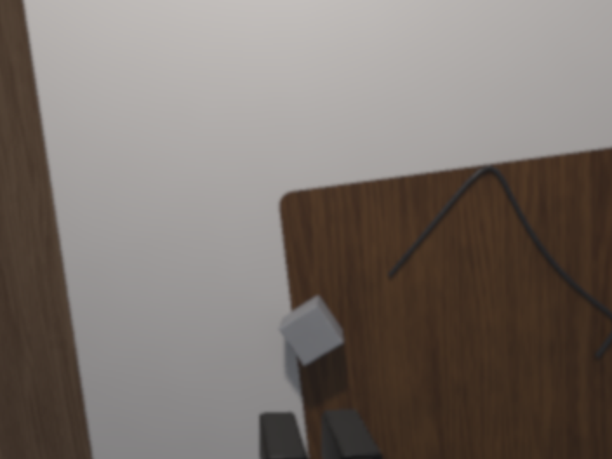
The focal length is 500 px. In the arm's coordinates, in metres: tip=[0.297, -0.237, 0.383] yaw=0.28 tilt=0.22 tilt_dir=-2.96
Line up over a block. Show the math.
Block: pixel (312, 331)
Where the gripper would land: (324, 271)
Error right in the picture ≈ -0.009 m
Error up in the picture ≈ -0.042 m
Picture right, in the arm's axes = (cos(yaw), sin(yaw)) = (cos(0.28), sin(0.28)) = (0.961, 0.276)
Picture up, in the arm's axes = (-sin(yaw), cos(yaw)) = (-0.276, 0.961)
Move = error right × picture right + error up × picture up = -0.009 × (0.961, 0.276) + (-0.042) × (-0.276, 0.961) = (0.003, -0.043) m
New position = tip + move = (0.297, -0.237) + (0.003, -0.043) = (0.300, -0.280) m
Length of the move = √(0.003² + (-0.043)²) = 0.043 m
Lined up before the move (within 0.02 m)? 0.043 ≥ 0.02, so no
